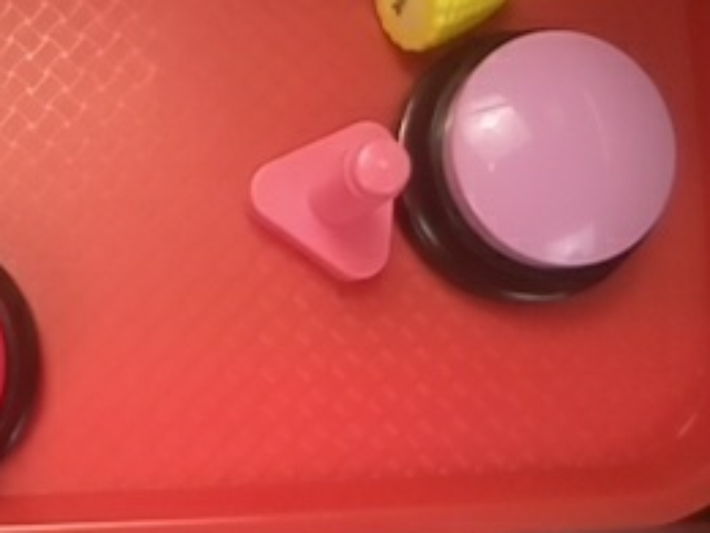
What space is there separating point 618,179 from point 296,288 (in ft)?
0.329

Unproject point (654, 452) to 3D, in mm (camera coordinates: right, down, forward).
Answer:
(99, 62, 323)

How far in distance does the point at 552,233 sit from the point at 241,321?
0.314 ft

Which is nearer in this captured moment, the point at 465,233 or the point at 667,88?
the point at 465,233

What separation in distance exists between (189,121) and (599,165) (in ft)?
0.408

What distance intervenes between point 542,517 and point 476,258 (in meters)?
0.084

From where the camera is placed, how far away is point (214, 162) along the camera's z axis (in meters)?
0.295

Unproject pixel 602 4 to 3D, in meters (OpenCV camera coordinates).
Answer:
(0.084, -0.089, 0.340)

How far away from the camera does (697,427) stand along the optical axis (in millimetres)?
327

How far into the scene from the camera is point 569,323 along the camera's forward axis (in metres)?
0.320

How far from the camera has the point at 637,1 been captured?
0.344 m

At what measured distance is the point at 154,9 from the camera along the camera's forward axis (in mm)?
297

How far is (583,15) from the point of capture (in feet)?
1.107

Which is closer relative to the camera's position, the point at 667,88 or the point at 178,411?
the point at 178,411

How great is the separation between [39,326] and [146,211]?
1.98 inches

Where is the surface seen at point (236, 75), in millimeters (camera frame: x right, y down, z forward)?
(-38, -63, 301)

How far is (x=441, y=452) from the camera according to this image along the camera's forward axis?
30.2cm

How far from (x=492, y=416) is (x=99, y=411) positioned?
0.128 meters

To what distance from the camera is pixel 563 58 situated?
0.292 meters

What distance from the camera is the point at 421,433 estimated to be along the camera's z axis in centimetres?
30.1

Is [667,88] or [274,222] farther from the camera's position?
[667,88]
